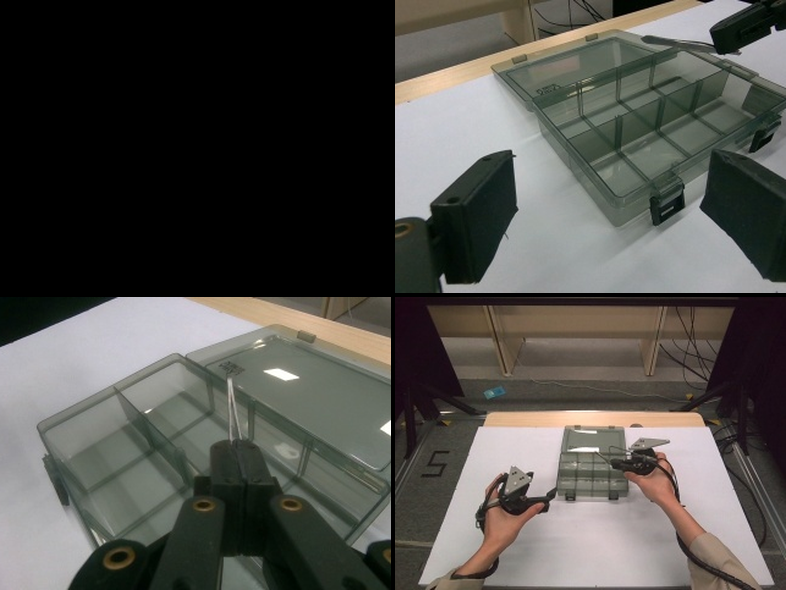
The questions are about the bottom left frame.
Query: Can you tell if the point at <305, 509> is closer to the camera than the point at <125, 405>? Return a boolean.
Result: true
Query: Using depth, how far is the point at <305, 509> from the point at <125, 405> in metres? Leave out the unit.
Result: 0.182
Query: Say which is nearer to the lens: the point at <158, 375> or the point at <88, 370>.
Result: point at <158, 375>
Query: Judge whether the point at <49, 438> lies more than 0.1 metres away from the camera. Return a boolean.
Result: true
Query: Could you tell me how far apart the point at <88, 370> and the point at <158, 375> really are in metres? Leave out the unit.
Result: 0.129
Query: Compute the norm of the vector from the point at <49, 438> to the point at <82, 485>. [metres] Leave out the unit.
Result: 0.044
